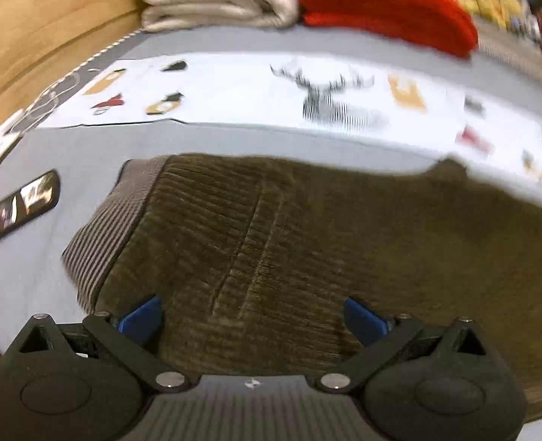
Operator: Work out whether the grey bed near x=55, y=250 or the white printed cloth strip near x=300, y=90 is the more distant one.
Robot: The white printed cloth strip sits farther back.
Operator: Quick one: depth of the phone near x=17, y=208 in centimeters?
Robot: 25.2 centimetres, roughly.
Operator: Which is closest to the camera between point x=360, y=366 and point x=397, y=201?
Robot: That's point x=360, y=366.
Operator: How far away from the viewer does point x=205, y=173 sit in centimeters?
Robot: That's 19.7 centimetres.
